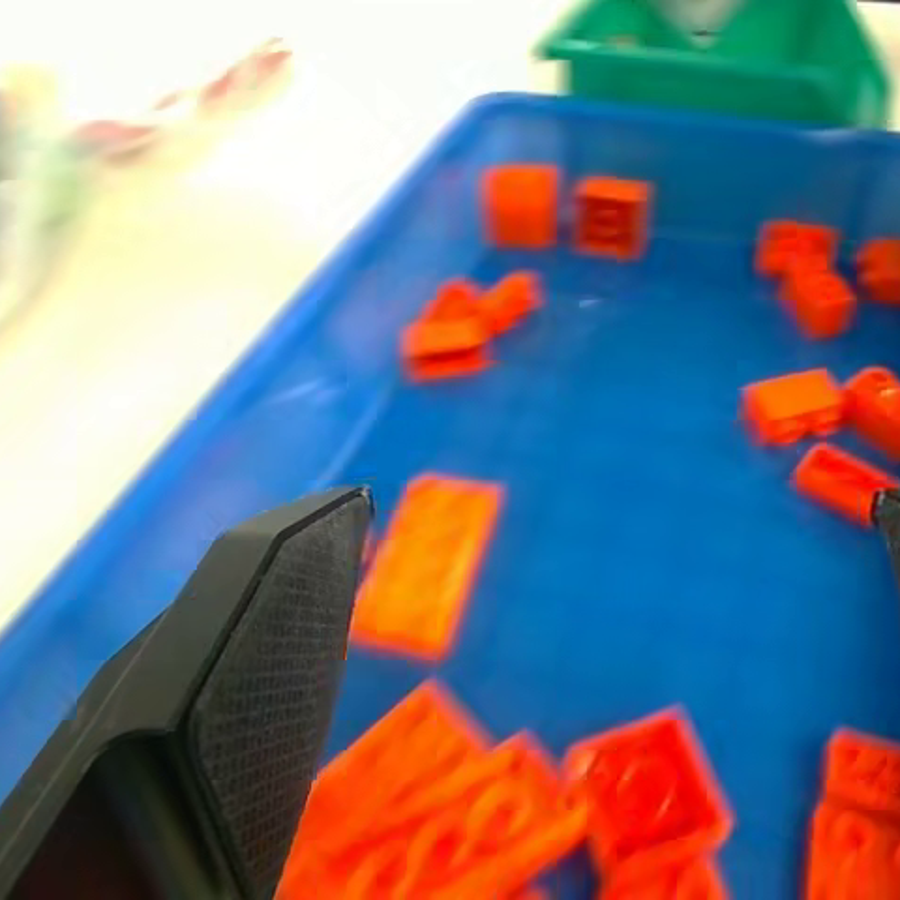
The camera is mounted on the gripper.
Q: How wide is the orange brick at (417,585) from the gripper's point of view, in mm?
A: 30
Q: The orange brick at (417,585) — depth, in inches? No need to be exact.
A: 9
